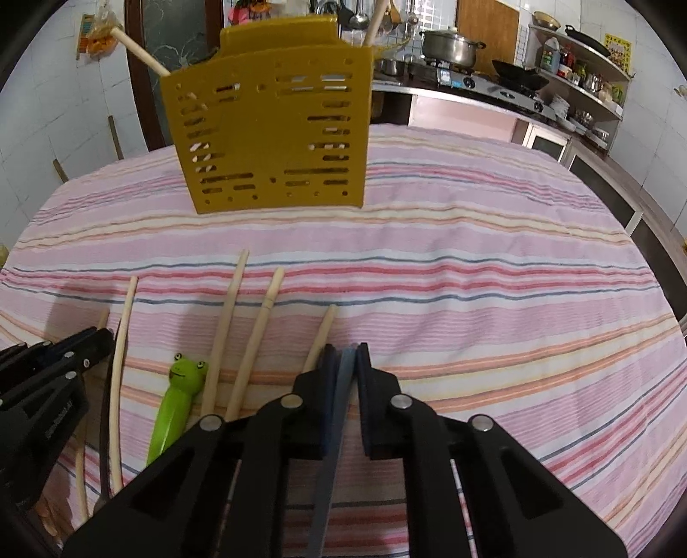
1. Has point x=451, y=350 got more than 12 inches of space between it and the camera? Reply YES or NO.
NO
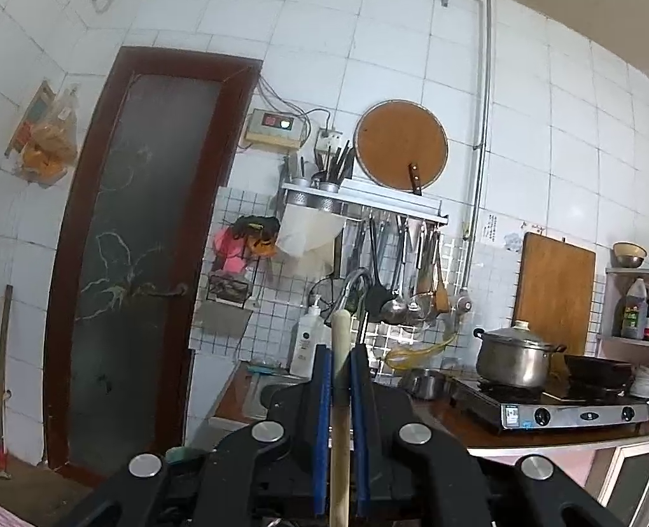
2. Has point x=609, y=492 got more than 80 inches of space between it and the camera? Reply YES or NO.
NO
